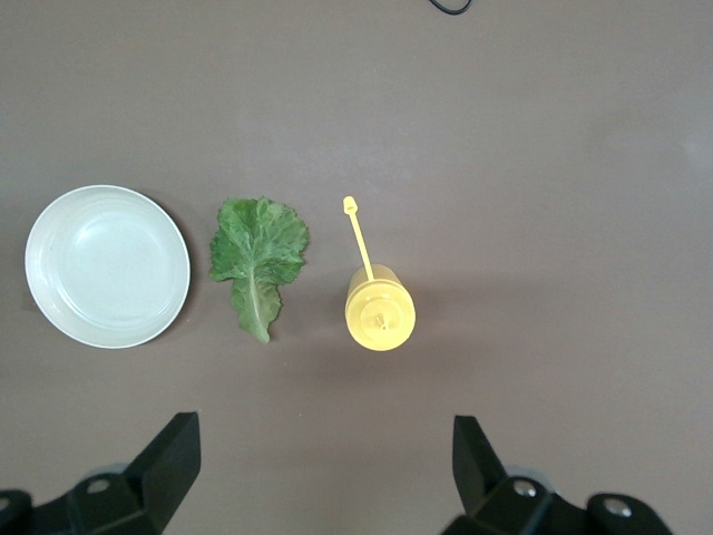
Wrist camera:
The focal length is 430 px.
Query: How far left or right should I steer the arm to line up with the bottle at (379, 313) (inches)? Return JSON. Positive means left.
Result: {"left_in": -1.2}
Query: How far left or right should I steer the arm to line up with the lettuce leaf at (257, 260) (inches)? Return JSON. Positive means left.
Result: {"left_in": 4.2}
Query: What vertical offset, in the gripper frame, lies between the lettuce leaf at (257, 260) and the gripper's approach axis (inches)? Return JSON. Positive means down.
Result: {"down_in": -1.2}
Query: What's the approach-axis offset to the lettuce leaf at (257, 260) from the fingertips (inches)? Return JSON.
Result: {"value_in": 14.2}
